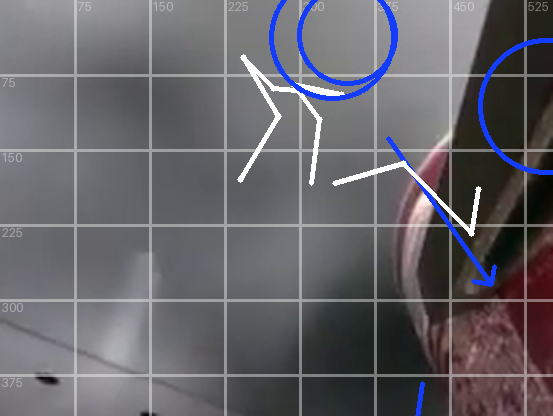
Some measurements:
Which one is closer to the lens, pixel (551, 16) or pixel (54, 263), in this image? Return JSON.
{"value": "pixel (551, 16)"}
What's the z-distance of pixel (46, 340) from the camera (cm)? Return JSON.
{"value_cm": 20.3}
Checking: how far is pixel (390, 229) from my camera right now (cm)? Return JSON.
{"value_cm": 20.2}
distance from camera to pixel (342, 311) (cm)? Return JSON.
{"value_cm": 20.5}
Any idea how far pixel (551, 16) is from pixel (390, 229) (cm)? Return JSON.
{"value_cm": 11.5}
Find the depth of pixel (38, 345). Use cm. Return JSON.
{"value_cm": 19.8}
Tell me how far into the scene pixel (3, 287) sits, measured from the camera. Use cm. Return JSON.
{"value_cm": 20.2}
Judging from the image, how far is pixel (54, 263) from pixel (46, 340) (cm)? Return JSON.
{"value_cm": 1.9}
